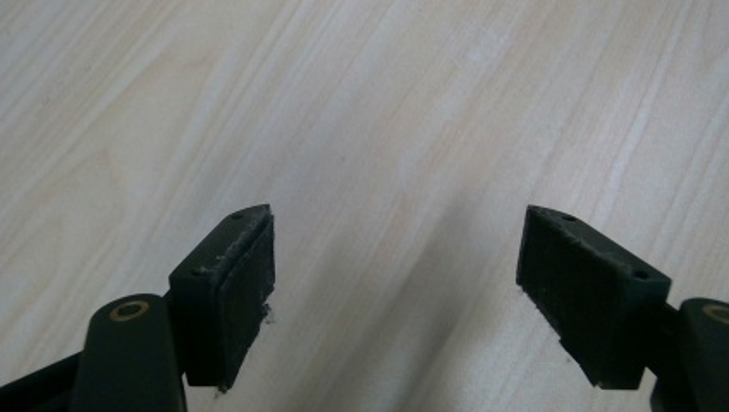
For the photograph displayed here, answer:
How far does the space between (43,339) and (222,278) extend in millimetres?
113

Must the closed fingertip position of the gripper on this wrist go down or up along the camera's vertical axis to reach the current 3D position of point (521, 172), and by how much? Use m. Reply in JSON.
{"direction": "up", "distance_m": 0.020}

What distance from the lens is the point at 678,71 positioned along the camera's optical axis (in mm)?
141

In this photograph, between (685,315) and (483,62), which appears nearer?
(685,315)

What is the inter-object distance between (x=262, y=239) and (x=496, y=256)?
0.084 m

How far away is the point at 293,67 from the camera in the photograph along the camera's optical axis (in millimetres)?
146

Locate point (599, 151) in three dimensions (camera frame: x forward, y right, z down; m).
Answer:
(0.137, 0.086, -0.020)

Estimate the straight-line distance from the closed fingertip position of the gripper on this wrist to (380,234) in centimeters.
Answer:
2.1

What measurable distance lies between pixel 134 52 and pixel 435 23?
0.121 meters

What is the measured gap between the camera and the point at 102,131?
0.471 ft

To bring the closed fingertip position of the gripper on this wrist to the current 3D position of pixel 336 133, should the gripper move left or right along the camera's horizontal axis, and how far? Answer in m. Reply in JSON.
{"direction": "left", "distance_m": 0.020}

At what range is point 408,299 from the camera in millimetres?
130

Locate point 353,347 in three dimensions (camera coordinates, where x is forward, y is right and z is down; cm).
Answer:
(12.8, -0.4, 4.9)

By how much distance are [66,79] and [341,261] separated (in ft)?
0.434

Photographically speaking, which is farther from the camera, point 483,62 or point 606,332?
point 483,62

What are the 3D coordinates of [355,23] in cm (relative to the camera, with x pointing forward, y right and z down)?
(14.8, -0.4, -7.3)

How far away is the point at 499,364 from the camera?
0.126m

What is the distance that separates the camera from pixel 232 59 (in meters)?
0.147

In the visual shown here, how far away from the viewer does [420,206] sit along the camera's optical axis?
0.135 m

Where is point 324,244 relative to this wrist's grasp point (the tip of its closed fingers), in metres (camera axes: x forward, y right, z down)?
(0.020, -0.024, 0.006)

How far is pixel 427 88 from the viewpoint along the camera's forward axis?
0.143 metres

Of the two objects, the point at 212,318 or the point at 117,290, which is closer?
the point at 212,318

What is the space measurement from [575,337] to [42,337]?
0.169 meters

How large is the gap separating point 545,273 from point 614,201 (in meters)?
0.068

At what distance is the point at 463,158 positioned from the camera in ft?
0.452
